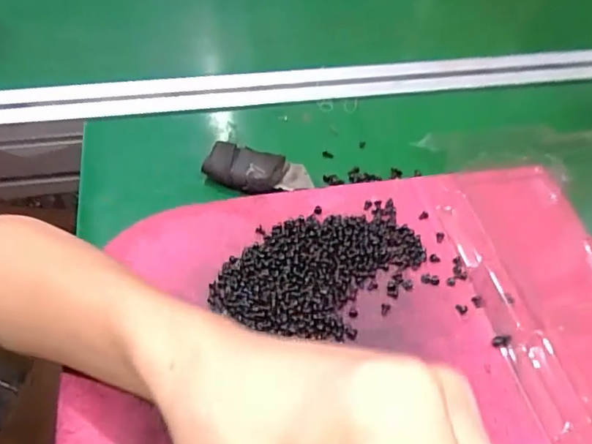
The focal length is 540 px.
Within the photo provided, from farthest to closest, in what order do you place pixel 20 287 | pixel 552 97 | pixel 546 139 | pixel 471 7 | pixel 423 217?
pixel 471 7 > pixel 552 97 > pixel 546 139 > pixel 423 217 > pixel 20 287

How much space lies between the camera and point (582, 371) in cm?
30.0

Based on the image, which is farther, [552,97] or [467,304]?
[552,97]

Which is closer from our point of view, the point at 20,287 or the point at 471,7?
the point at 20,287

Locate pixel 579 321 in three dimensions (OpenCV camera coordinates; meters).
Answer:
(0.161, 0.057, 0.317)

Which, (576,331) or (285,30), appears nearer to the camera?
(576,331)

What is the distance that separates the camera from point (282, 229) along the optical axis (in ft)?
1.103

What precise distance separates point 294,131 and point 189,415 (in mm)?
286

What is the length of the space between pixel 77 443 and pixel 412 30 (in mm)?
1161

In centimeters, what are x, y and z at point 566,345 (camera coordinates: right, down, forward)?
(14.8, 6.9, 30.7)

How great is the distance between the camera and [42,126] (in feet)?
1.315

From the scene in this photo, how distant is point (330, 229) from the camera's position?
0.333 m

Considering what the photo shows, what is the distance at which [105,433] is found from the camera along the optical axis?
0.253 metres

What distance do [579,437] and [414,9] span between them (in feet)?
3.451

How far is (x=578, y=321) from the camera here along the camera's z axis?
31.7cm

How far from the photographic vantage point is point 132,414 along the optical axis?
0.258 metres

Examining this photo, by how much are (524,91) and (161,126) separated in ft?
0.986

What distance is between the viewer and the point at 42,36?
1.154 metres

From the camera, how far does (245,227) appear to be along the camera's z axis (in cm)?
33.7

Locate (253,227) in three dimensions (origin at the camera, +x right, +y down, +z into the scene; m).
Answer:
(-0.028, 0.003, 0.337)

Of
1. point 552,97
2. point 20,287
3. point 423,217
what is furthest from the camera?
point 552,97

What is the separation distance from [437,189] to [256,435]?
262 mm

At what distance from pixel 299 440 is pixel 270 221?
21.7 centimetres
